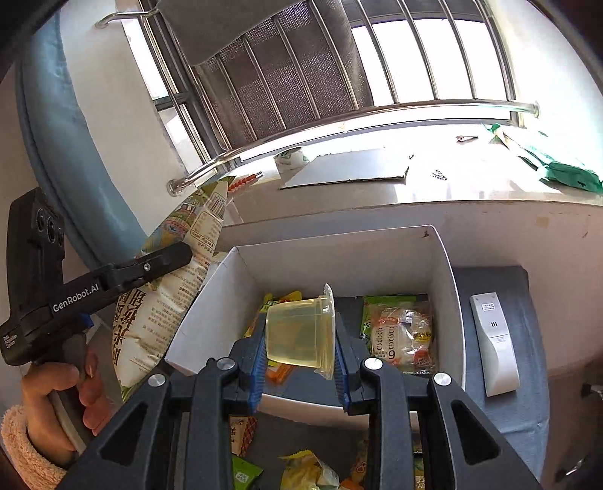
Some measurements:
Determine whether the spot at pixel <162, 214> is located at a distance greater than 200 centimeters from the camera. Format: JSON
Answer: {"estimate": false}
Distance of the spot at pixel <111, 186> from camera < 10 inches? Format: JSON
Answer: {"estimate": false}
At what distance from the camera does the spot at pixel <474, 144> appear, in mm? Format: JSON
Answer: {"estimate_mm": 383}
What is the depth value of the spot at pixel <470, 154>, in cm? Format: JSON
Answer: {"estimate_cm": 34.7}
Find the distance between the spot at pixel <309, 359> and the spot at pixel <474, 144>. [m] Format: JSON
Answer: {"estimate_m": 0.605}
